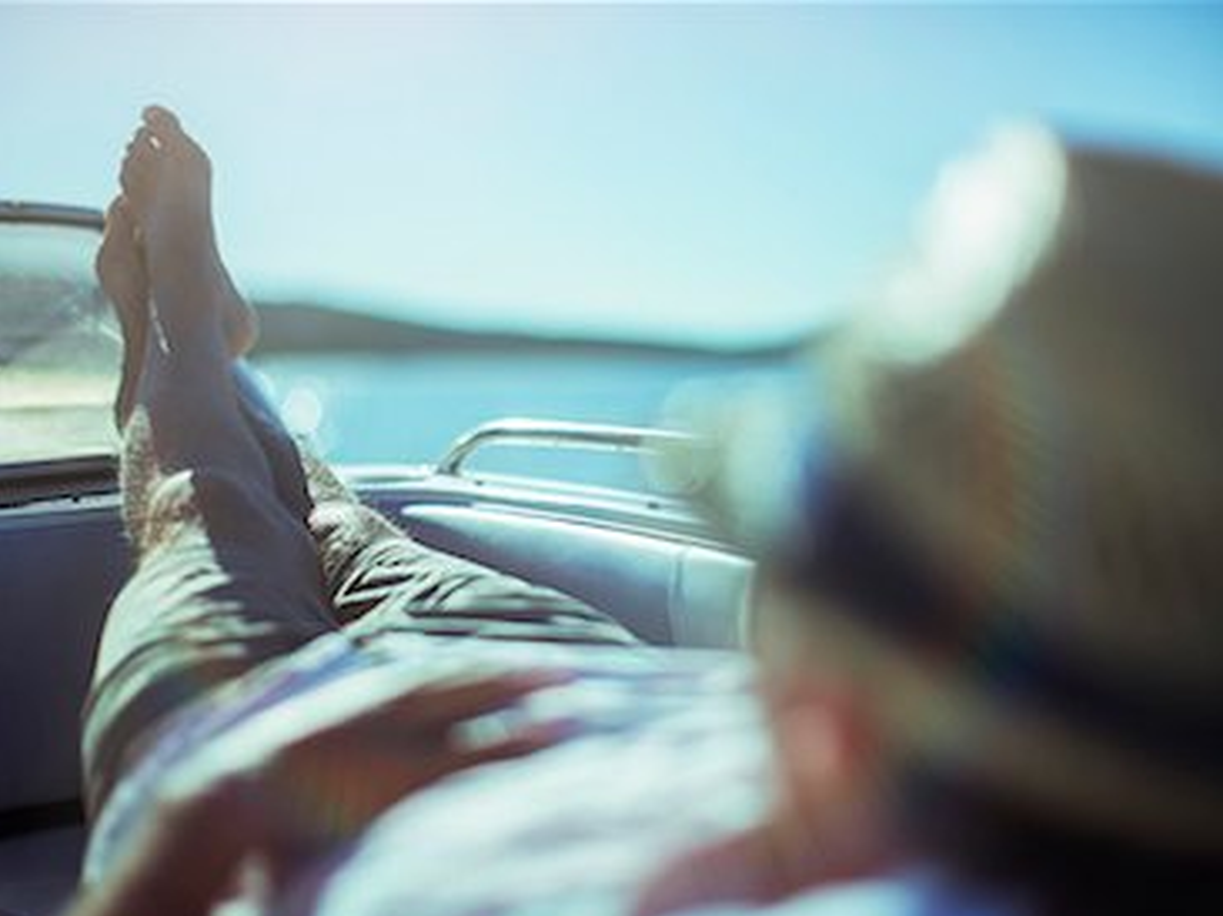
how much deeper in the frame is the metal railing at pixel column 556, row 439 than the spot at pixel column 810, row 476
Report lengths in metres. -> Roughly 1.53 m
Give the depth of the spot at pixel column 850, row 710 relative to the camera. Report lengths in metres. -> Roughly 2.33 m
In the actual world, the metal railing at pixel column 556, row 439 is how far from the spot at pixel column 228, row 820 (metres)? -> Roughly 1.28 m
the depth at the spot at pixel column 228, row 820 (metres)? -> Roughly 2.67 m
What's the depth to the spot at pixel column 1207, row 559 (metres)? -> Roughly 2.17 m
